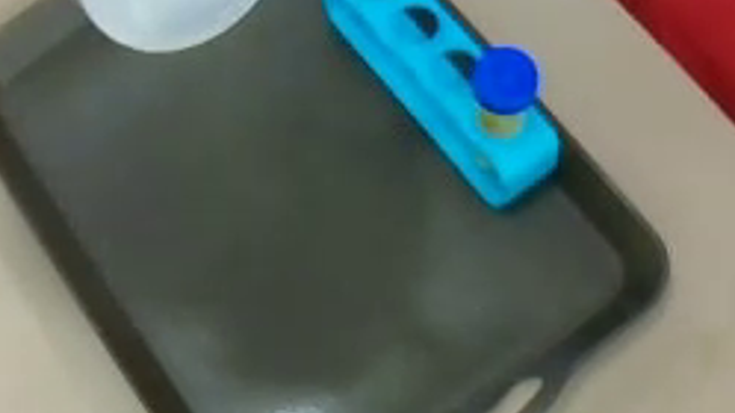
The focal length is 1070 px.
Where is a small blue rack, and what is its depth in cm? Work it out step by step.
Position in the image: (423, 54)
Edge pixels: (403, 103), (476, 38)
Span in the image = √((476 − 403)² + (103 − 38)²) = 98 px
Actual span ≈ 5.8 cm
Depth = focal length × actual span ÷ span in the image = 1070 × 5.8 ÷ 98 = 63.3 cm
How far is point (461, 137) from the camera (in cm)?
59.8
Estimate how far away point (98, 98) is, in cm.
67.1
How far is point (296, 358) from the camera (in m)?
0.603
